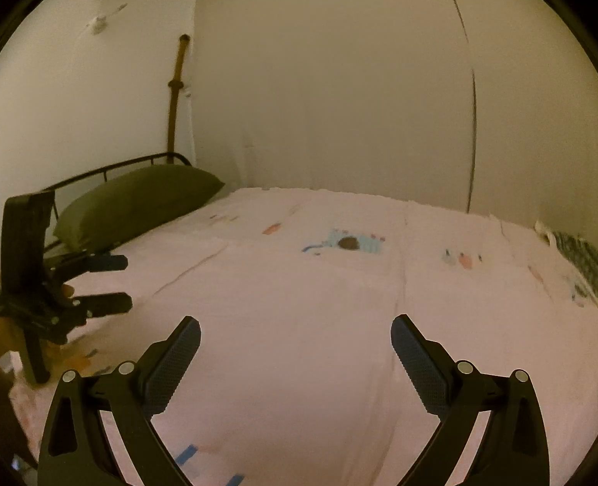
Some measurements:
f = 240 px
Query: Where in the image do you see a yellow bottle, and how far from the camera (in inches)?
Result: No yellow bottle visible.
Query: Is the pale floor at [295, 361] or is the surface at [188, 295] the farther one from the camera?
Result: Not in frame.
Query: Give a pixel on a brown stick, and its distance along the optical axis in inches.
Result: [176, 96], 35 inches
